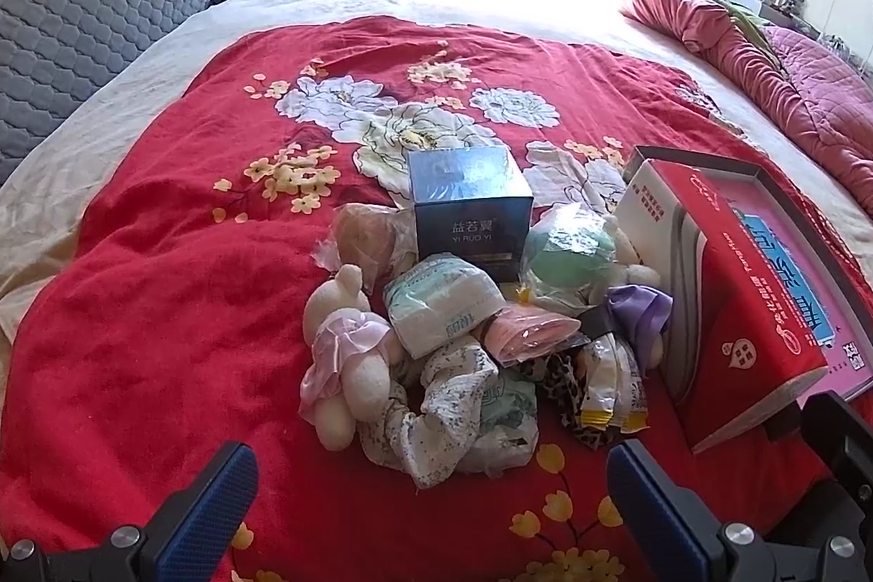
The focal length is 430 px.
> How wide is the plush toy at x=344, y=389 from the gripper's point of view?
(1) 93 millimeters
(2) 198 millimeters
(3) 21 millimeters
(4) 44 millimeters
4
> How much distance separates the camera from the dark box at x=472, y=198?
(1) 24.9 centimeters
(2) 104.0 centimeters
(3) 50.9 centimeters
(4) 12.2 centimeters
1
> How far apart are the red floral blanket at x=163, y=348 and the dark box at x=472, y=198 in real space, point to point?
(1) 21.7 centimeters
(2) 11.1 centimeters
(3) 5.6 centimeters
1
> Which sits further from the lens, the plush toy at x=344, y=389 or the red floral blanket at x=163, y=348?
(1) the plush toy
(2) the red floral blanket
2
